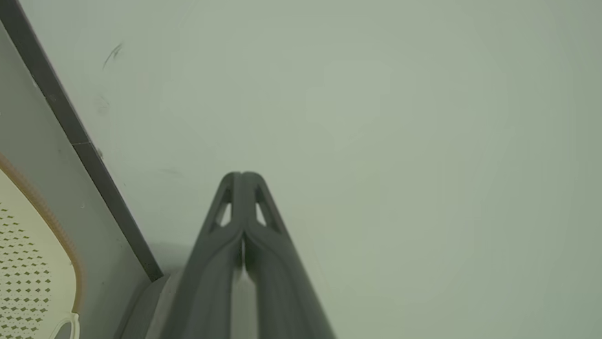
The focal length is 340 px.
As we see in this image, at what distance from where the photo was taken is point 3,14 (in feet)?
1.50

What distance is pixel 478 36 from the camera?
0.50 metres

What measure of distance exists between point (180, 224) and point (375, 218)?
0.42 m

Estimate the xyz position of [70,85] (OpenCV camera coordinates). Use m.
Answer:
(-0.412, -0.149, 0.545)

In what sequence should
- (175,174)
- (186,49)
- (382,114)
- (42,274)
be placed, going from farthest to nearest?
(175,174) → (382,114) → (186,49) → (42,274)

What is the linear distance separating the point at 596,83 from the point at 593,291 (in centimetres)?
52.7

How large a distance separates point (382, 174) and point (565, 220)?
1.166 feet

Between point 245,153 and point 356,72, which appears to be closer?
point 356,72

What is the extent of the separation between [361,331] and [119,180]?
733mm

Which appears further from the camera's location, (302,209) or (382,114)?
(302,209)

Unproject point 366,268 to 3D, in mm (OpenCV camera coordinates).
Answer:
(143, 219, 815)

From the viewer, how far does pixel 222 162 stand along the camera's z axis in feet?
2.12

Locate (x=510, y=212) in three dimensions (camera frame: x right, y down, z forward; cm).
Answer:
(38.5, 7.7, 69.6)

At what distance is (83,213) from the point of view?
25.38 inches

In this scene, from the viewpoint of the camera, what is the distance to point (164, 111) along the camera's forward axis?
0.58 meters

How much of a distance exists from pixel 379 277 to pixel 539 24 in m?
0.58

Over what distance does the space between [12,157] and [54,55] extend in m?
0.18

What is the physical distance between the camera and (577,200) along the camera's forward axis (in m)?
0.68

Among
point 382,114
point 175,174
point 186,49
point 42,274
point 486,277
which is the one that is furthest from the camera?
point 486,277

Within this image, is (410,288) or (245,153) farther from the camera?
(410,288)

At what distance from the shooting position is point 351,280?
0.84 meters

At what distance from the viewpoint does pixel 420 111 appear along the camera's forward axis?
57.3 centimetres

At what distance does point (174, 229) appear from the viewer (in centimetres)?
77.0
